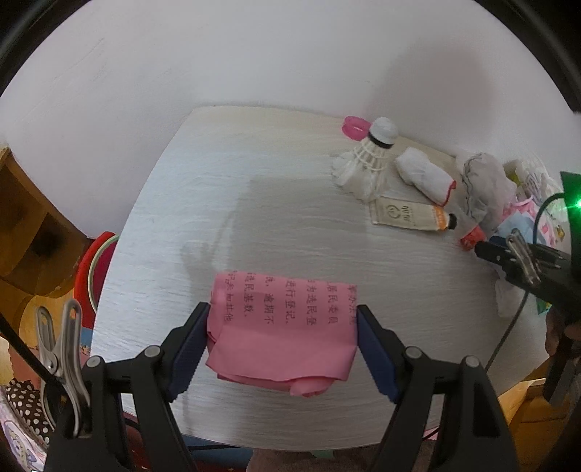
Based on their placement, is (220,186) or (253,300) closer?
(253,300)

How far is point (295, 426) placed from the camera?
4.98 inches

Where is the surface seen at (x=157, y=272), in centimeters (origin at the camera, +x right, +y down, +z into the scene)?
(-10.7, 2.0, 16.7)

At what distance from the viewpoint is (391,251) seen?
196 mm

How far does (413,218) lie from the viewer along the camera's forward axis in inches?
8.47

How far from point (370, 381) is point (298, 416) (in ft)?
0.203

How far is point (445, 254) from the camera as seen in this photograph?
0.202 metres

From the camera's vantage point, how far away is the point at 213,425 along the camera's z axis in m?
0.120

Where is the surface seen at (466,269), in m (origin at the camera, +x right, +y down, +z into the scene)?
(0.212, 0.024, 0.197)

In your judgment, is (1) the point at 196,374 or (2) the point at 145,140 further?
(2) the point at 145,140

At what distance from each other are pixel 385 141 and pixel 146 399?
0.228 m

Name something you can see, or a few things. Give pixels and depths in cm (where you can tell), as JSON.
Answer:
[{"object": "black cap", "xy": [452, 221], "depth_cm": 20.8}, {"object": "red hem", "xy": [450, 188], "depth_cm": 21.5}, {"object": "table", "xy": [217, 203], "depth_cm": 20.0}, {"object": "container", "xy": [85, 268]}, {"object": "white shuttlecock", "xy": [367, 159], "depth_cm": 19.3}, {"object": "folded pink paper", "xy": [279, 337], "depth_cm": 9.5}]

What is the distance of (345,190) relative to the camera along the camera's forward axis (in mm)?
218

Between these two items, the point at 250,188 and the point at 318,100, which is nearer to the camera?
the point at 250,188

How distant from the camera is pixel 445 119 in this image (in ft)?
0.784

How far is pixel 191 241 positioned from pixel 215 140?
0.137 meters

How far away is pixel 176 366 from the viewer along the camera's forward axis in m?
0.067

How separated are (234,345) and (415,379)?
76 millimetres
